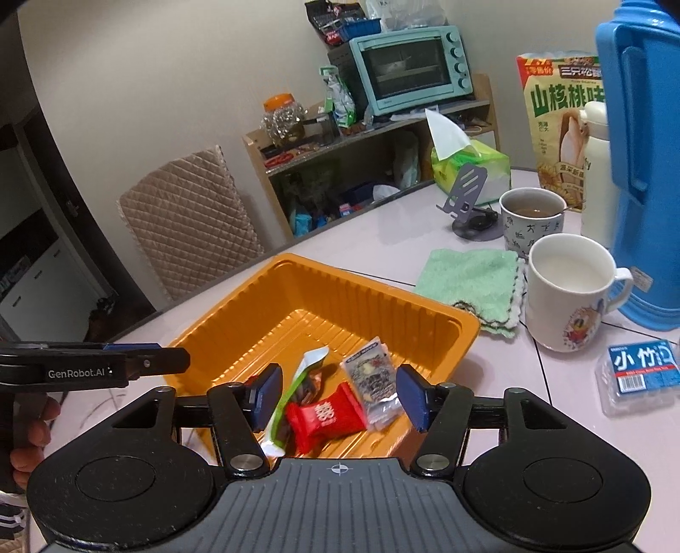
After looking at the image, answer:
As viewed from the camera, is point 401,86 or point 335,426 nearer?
point 335,426

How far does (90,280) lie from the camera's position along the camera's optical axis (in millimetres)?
2419

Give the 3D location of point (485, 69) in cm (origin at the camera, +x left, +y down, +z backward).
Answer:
(-54.6, -83.4, -87.5)

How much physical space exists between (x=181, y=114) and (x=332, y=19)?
0.691 m

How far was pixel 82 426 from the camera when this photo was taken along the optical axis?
365mm

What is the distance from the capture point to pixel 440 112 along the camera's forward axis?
0.939 meters

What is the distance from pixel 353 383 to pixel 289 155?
820 millimetres

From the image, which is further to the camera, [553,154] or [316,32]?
[316,32]

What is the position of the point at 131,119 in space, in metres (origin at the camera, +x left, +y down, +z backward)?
(0.836, -0.699, -0.931)

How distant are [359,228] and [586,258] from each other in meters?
0.383

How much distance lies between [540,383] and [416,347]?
0.405 ft

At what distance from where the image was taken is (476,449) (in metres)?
0.212

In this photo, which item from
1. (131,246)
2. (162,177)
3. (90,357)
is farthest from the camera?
(131,246)

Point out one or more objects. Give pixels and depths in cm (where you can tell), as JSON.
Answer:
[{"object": "blue pack", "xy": [641, 365]}, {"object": "white long snack packet", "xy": [297, 383], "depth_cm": 28.7}, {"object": "white mug", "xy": [570, 293], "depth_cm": 19.5}, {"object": "green cloth", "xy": [472, 280], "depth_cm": 32.7}, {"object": "phone stand", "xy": [467, 191], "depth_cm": 39.9}, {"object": "clear printed packet", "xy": [374, 383]}]

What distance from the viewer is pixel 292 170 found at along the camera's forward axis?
49.26 inches

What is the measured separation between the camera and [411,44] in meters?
0.848

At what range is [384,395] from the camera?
0.838 ft

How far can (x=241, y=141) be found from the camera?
45.06 inches
